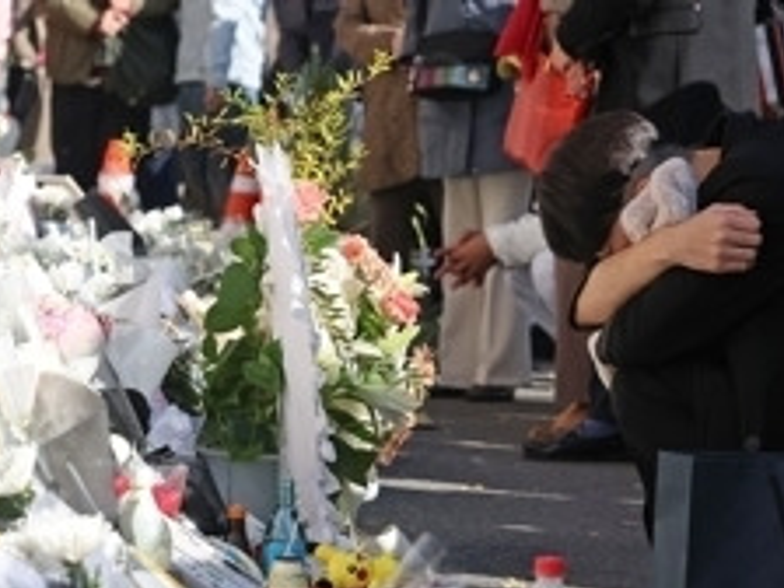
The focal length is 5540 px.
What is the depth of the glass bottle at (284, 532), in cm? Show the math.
Opposite edges: (280, 475), (286, 561)
Actual size ≈ 16.9 cm
Apparent size = √((286 − 280)² + (561 − 475)²) = 86 px
Depth = focal length × actual size ÷ apparent size = 5540 × 16.9 ÷ 86 = 1088.7 cm
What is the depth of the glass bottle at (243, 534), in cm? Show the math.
Opposite edges: (227, 504), (257, 558)
Actual size ≈ 12.5 cm
Apparent size = √((257 − 227)² + (558 − 504)²) = 62 px
Depth = focal length × actual size ÷ apparent size = 5540 × 12.5 ÷ 62 = 1116.9 cm
